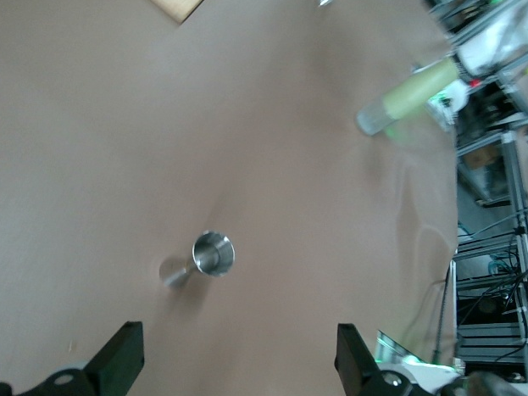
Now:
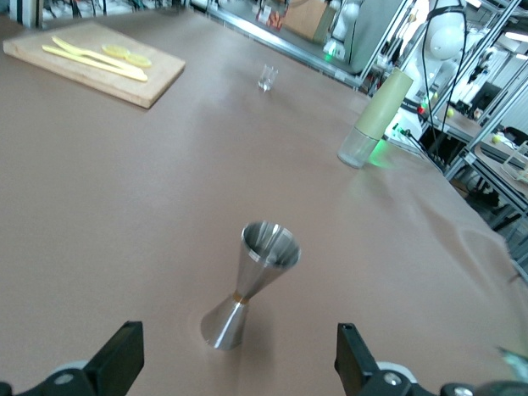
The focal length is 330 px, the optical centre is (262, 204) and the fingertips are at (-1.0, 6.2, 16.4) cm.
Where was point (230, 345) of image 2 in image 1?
[175, 286]
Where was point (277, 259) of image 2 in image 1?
[213, 265]
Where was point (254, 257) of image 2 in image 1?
[196, 261]
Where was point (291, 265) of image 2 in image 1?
[221, 273]
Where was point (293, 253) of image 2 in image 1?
[228, 261]
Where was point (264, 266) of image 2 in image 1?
[202, 270]
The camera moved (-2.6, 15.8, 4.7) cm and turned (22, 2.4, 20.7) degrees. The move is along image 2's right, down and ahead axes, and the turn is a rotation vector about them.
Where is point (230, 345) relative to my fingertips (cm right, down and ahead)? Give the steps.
Same point in image 1: (175, 286)
Lens distortion: small
Corrected for the turn = (175, 286) rotated by (-22, -2.4, -20.7) degrees = (209, 480)
Disparity in y = 480 − 345 = 135 px
Pixels from centre = 480 − 204 = 276 px
Depth = (focal length × move down − pixels from centre × move ahead) ÷ disparity = (330 × 15.8 − 276 × 4.7) ÷ 135 = (5214 − 1297.2) ÷ 135 = 3916.8 ÷ 135 = 29.0 cm
Right of the camera = (x − centre x) × depth ÷ focal length = (230 − 262) × 29.0 ÷ 330 = -2.8 cm
Down from the camera = (y − centre y) × depth ÷ focal length = (345 − 204) × 29.0 ÷ 330 = 12.4 cm
Offset = (right, down, depth) − fingertips = (-2.8, 12.4, 29.0) − (-1.0, 6.2, 16.4) = (-1.8, 6.2, 12.6) cm
Would closing now pinch that exact spot? no
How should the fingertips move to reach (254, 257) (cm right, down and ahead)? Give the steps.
Same point in image 1: (196, 261)
Lens distortion: small
Corrected for the turn = (196, 261) rotated by (-22, -2.4, -20.7) degrees = (224, 435)
Disparity in y = 435 − 257 = 178 px
Pixels from centre = 435 − 204 = 231 px
Depth = (focal length × move down − pixels from centre × move ahead) ÷ disparity = (330 × 15.8 − 231 × 4.7) ÷ 178 = (5214 − 1085.7) ÷ 178 = 4128.3 ÷ 178 = 23.2 cm
Right of the camera = (x − centre x) × depth ÷ focal length = (254 − 262) × 23.2 ÷ 330 = -0.6 cm
Down from the camera = (y − centre y) × depth ÷ focal length = (257 − 204) × 23.2 ÷ 330 = 3.7 cm
Offset = (right, down, depth) − fingertips = (-0.6, 3.7, 23.2) − (-1.0, 6.2, 16.4) = (0.4, -2.5, 6.8) cm
Would closing now pinch that exact spot? no
